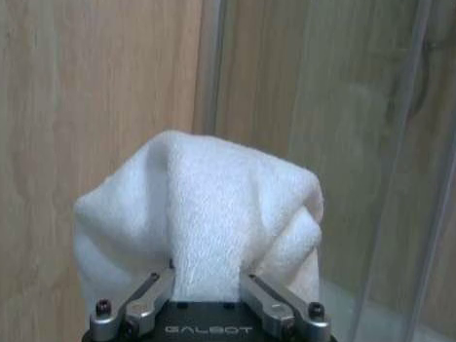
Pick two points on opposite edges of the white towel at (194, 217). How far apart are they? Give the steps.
Physical size ≈ 18.7 cm
Endpoints: (75, 222), (321, 213)
Size in the image = √((321 − 75)² + (222 − 213)²) = 246 px
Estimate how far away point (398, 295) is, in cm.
57.1
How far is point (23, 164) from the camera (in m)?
0.41
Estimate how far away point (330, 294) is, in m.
0.62
